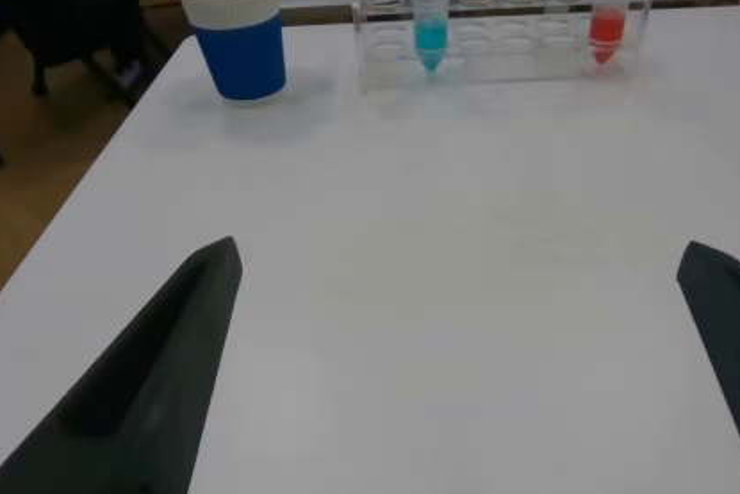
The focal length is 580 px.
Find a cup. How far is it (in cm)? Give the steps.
Location: (232, 4)
Edge pixels: (198, 39), (280, 34)
Span in the image = √((280 − 198)² + (39 − 34)²) = 82 px
Physical span ≈ 6.2 cm
Distance from the camera = focal length × physical span / span in the image = 580 × 6.2 / 82 = 43.9 cm
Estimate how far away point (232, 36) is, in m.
0.436
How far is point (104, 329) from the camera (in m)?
0.306
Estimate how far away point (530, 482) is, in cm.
23.4
